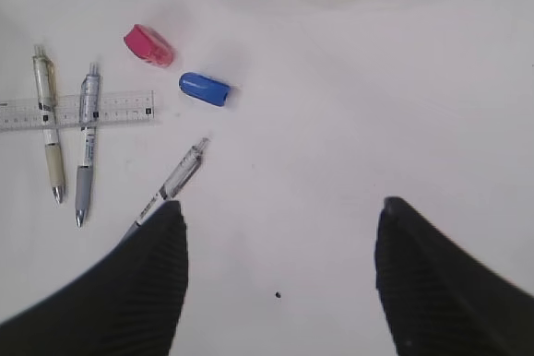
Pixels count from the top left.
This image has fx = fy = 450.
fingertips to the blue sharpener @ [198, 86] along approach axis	0.249 m.
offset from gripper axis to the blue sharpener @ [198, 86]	Left 0.061 m, down 0.056 m.
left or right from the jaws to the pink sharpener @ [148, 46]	Left.
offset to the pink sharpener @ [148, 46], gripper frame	Left 0.103 m, down 0.029 m, forward 0.271 m.
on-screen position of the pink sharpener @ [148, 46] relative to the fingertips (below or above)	Above.
